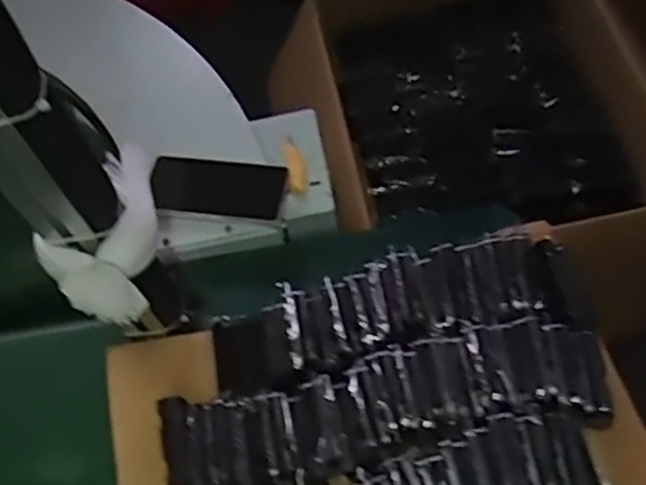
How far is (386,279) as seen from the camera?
69.3 centimetres

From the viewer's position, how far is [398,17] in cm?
107.0

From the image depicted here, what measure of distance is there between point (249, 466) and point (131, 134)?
46.5cm

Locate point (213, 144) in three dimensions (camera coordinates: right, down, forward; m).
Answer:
(-0.135, -0.121, 0.859)

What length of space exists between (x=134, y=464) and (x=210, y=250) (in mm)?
241

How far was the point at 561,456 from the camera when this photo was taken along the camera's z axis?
60.3 centimetres

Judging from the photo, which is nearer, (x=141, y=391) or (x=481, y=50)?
(x=141, y=391)

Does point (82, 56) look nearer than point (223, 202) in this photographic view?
No

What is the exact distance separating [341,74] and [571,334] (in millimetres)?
596

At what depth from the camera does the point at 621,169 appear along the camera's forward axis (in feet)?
3.30

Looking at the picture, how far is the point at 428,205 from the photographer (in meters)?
0.98

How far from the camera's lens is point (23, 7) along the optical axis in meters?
0.93

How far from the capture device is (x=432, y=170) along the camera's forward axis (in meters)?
1.02

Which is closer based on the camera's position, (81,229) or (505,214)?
(81,229)

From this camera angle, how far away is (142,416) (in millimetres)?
675

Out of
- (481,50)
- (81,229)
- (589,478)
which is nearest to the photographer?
(81,229)

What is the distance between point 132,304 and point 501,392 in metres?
0.33

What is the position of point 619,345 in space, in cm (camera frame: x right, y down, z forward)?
(51.2, 17.9, 122.0)

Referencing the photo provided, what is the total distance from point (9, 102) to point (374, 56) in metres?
0.74

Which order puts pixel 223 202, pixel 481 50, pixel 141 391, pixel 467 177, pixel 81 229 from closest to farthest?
pixel 81 229
pixel 141 391
pixel 223 202
pixel 467 177
pixel 481 50

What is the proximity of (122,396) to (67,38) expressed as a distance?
0.51m

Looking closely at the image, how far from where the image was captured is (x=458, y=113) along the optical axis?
105.0cm

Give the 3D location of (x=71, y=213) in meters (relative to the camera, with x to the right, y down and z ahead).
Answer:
(-0.189, -0.022, 0.523)
